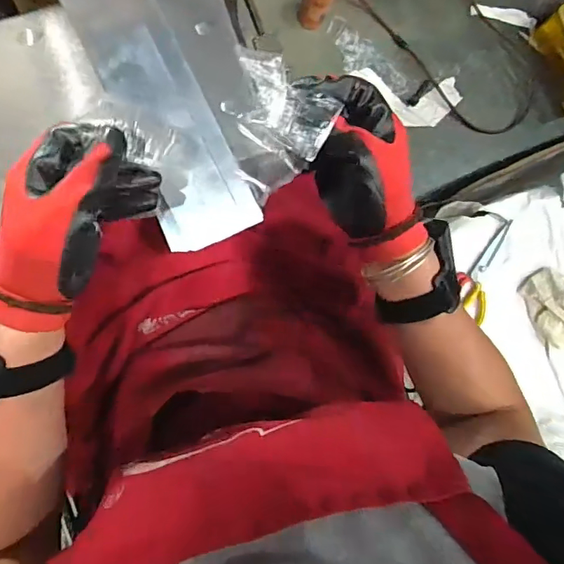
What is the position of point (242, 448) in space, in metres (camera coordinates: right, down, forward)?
(-0.024, 0.102, 0.299)

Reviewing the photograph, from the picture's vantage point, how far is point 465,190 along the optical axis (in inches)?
42.73

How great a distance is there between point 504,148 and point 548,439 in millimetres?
790

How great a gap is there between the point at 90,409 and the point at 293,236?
0.973 feet

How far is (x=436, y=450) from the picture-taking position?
285mm

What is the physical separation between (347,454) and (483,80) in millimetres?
1411

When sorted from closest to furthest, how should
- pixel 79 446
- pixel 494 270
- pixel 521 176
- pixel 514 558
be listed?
1. pixel 514 558
2. pixel 79 446
3. pixel 494 270
4. pixel 521 176

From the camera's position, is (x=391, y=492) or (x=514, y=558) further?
(x=391, y=492)

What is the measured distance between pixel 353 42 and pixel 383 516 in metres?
1.14

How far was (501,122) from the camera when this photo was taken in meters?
1.30

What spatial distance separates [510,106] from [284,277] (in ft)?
3.51

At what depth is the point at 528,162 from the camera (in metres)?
1.08

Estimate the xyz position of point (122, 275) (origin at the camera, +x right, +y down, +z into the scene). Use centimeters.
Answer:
(-19.8, -0.9, 60.6)

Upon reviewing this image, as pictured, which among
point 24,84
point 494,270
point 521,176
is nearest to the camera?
point 24,84

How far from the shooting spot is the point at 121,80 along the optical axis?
46.2 cm

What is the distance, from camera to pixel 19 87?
565 mm

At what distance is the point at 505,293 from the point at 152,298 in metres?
0.65

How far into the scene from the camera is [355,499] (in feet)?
0.82

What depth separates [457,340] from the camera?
0.40 meters

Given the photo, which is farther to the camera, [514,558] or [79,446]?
[79,446]

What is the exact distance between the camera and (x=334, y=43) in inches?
43.46

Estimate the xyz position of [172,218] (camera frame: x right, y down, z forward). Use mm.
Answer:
(-113, -67, 501)

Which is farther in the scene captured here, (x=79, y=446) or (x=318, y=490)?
(x=79, y=446)
